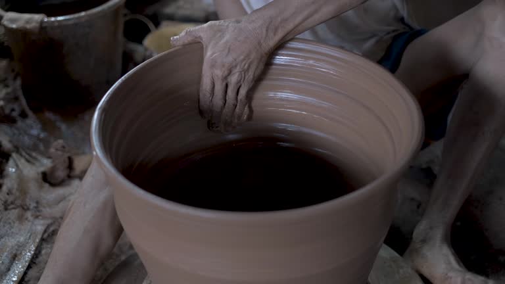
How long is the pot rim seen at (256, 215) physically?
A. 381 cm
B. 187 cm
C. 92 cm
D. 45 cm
D
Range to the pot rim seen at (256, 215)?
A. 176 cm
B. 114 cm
B
